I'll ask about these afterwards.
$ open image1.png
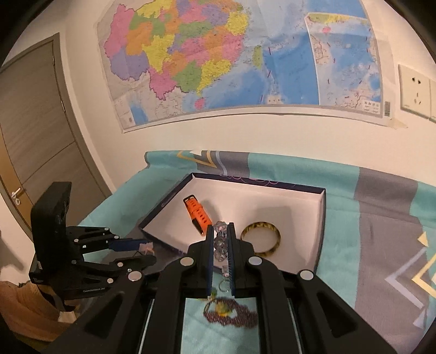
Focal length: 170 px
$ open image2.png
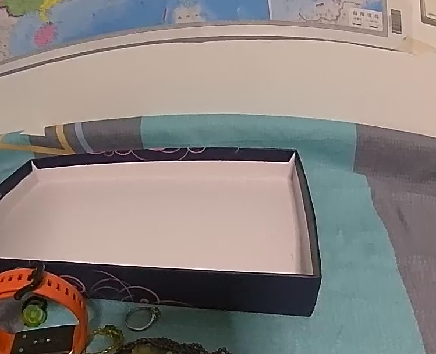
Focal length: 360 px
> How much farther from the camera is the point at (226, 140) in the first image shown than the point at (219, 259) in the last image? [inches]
6.3in
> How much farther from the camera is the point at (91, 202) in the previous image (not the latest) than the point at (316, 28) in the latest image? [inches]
31.0in
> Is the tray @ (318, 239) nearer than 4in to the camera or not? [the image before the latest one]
no
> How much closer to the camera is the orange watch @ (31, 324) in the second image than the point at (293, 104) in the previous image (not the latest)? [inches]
3.2in
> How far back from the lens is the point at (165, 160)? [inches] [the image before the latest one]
around 21.9in
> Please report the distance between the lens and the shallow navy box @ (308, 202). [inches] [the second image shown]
around 10.7in
